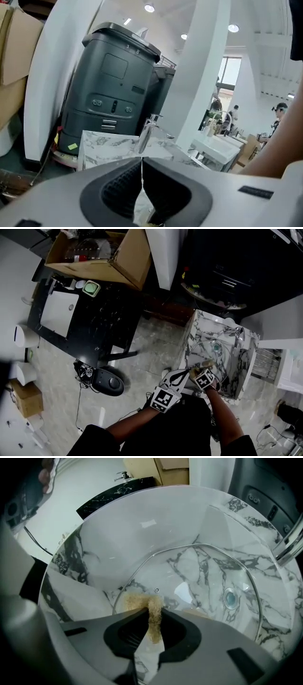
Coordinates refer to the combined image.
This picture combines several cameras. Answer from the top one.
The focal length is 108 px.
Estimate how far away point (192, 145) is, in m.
0.806
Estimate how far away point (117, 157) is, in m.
0.347
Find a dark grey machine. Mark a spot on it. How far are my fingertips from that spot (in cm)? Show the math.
Where the fingertips would meet: pixel (148, 154), depth ~ 11.0 cm
Dark grey machine: pixel (112, 87), depth ~ 67.0 cm
Ahead = object depth - fingertip depth = 67.0 - 11.0 = 56.0 cm
Right of the fingertips ~ -18.5 cm
Down from the fingertips ~ -16.1 cm
Distance = sqrt(ahead**2 + right**2 + down**2) = sqrt(56.0**2 + (-18.5)**2 + (-16.1)**2) = 61.1 cm
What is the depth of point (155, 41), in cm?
495.4
